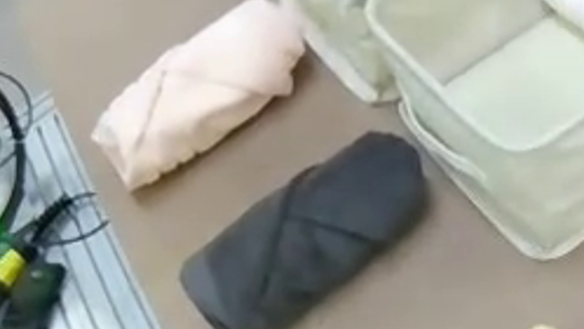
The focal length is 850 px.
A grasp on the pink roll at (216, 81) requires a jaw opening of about 10.0 cm.
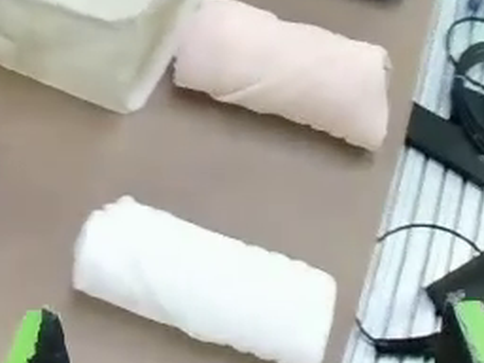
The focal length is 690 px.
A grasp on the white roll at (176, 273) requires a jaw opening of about 8.7 cm.
